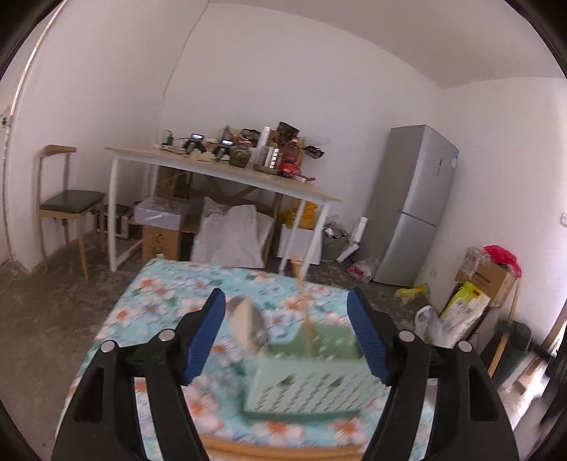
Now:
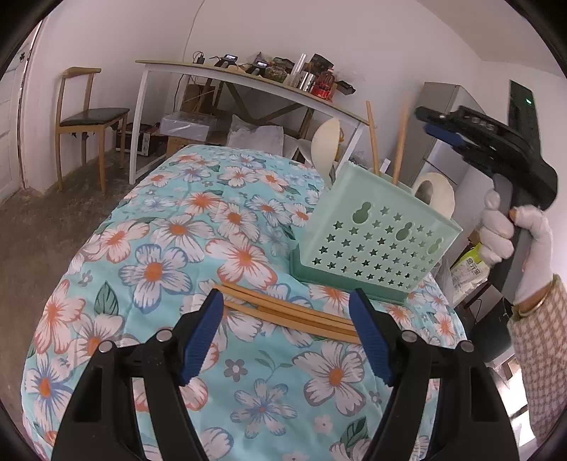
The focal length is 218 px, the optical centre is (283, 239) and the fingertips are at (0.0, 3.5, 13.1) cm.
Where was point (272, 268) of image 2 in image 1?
[220, 416]
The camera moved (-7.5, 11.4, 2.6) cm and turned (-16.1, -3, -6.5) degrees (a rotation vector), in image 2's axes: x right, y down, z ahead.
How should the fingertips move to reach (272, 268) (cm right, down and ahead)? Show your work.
Same point in image 1: (220, 416)
Lens distortion: too large to triangulate
Depth ≈ 22.2 cm
Right of the camera = (x − centre x) × depth ÷ focal length = (272 − 283) × 22.2 ÷ 218 = -1.1 cm
Down from the camera = (y − centre y) × depth ÷ focal length = (268 − 239) × 22.2 ÷ 218 = 3.0 cm
Offset = (right, down, depth) − fingertips = (-1.1, 3.0, 22.2) − (0.0, 3.5, 13.1) = (-1.1, -0.5, 9.1) cm
Between the fingers? no
